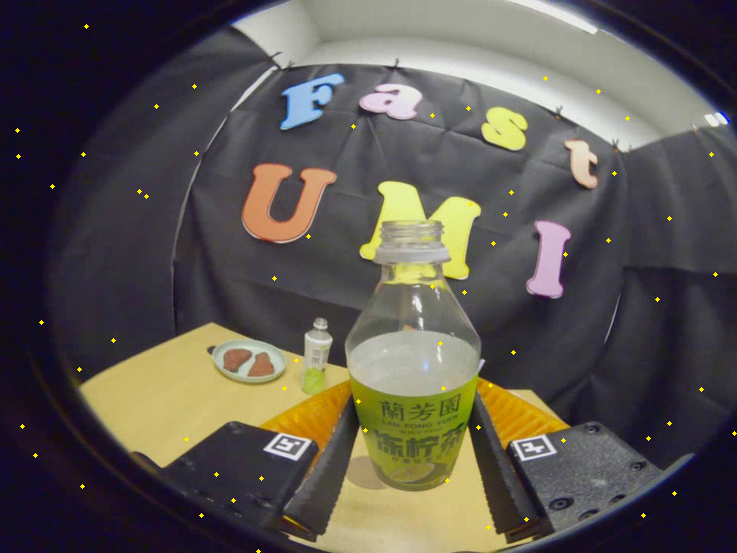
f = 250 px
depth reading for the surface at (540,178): 690 millimetres.
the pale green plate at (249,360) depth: 591 millimetres.
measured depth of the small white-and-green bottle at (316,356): 516 millimetres.
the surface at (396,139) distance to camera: 748 millimetres.
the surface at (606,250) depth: 639 millimetres.
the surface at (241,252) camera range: 770 millimetres.
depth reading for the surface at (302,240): 764 millimetres.
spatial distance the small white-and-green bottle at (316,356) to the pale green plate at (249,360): 240 millimetres.
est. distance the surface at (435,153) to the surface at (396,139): 152 millimetres.
